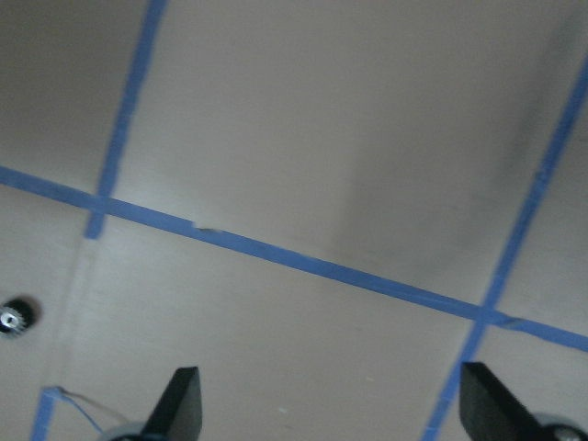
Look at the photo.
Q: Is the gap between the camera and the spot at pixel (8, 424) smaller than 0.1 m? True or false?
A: False
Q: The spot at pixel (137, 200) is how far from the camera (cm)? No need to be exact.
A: About 25 cm from the camera.
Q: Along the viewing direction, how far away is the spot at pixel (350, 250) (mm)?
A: Its depth is about 261 mm.
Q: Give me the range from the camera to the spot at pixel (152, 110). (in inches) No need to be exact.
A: 10 in.
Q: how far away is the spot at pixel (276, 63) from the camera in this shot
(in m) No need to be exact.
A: Around 0.24 m.
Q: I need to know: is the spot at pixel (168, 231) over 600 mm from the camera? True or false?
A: False
